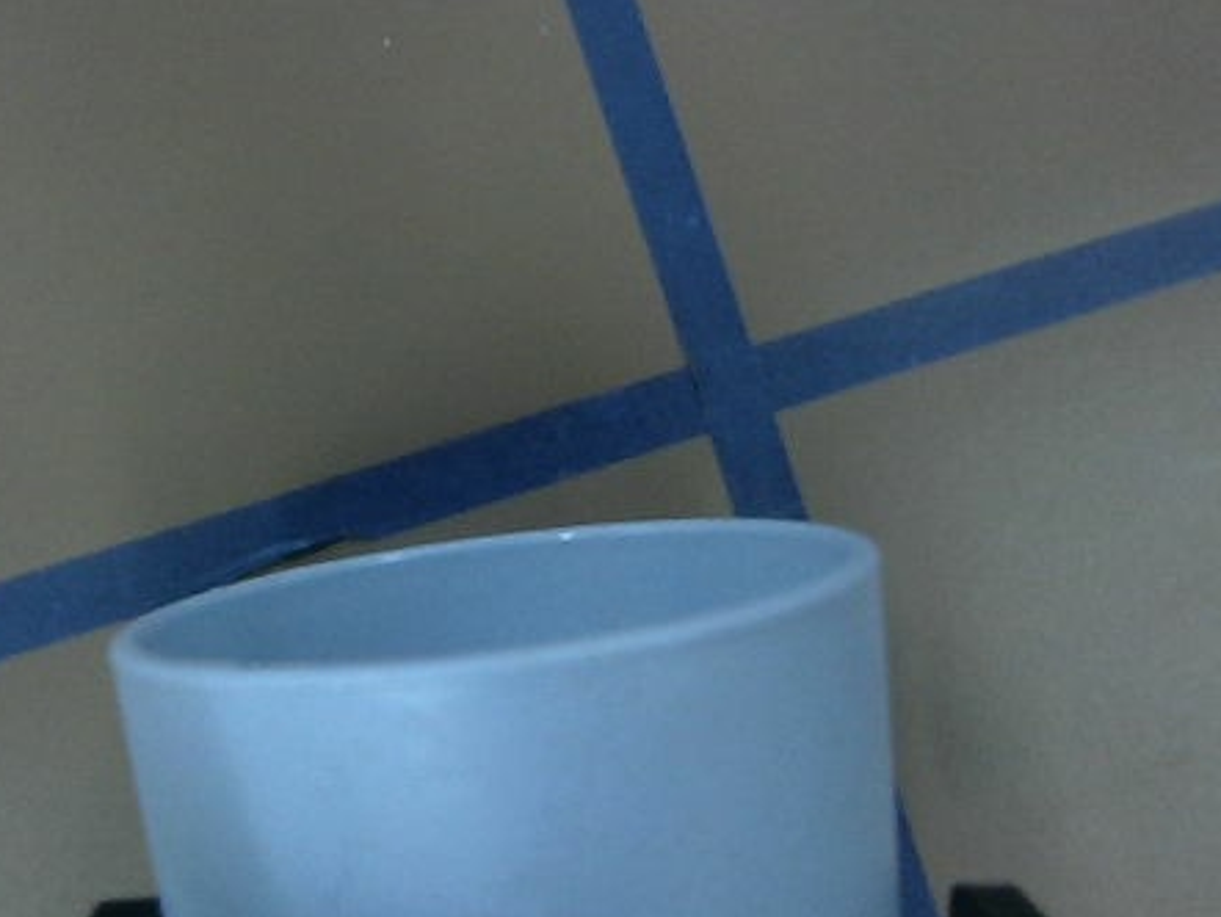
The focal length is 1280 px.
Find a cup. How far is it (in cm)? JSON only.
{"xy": [517, 818], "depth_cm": 9.9}
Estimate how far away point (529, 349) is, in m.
0.178
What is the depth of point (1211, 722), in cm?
18.6
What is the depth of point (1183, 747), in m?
0.185
